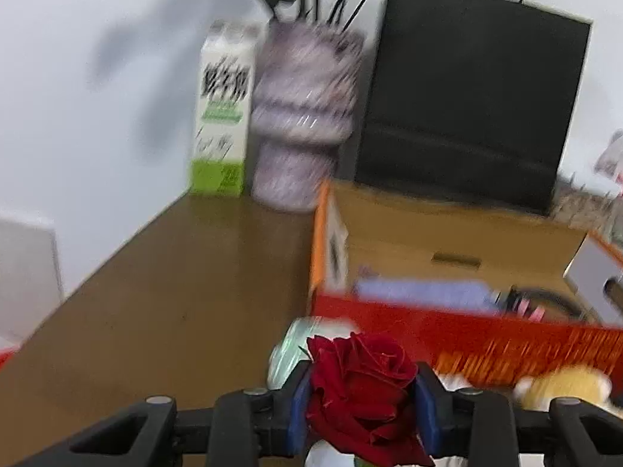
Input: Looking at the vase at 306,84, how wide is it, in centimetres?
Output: That'd be about 12.8 centimetres.
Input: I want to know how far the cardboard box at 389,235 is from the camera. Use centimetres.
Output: Around 50.6 centimetres.
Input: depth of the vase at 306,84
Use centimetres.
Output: It's roughly 50.0 centimetres from the lens.
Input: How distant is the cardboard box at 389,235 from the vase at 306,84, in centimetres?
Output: ~20.6 centimetres
